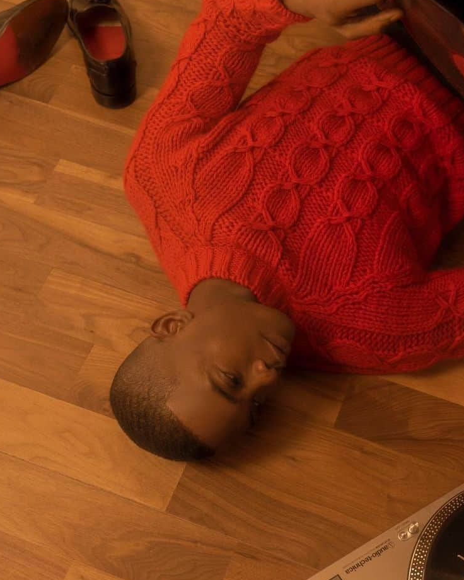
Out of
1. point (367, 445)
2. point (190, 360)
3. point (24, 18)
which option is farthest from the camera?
point (24, 18)

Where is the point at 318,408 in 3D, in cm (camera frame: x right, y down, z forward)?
(12, 17, 116)

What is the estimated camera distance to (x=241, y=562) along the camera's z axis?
1.08 m

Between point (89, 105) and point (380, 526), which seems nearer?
point (380, 526)

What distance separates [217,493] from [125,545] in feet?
0.46

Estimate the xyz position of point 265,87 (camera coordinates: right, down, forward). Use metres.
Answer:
(0.05, -0.28, 1.17)

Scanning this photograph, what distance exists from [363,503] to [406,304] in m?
0.28

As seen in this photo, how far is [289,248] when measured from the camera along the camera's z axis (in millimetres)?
1041

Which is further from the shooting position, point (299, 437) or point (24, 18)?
point (24, 18)

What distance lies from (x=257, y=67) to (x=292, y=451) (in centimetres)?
61

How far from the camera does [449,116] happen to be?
1114 millimetres

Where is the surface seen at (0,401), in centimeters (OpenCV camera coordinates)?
(-33, 16, 118)

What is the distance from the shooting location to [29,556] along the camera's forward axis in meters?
1.09

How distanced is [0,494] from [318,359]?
47 centimetres

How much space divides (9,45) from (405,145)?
2.18 feet

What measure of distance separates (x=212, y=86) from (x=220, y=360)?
15.2 inches

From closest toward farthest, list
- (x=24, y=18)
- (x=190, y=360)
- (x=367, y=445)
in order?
(x=190, y=360)
(x=367, y=445)
(x=24, y=18)

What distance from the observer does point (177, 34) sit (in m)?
1.43

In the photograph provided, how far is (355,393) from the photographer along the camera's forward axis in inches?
46.0

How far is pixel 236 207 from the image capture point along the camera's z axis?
1.04m

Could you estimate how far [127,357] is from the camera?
1.08 meters

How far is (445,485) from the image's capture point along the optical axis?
111 centimetres
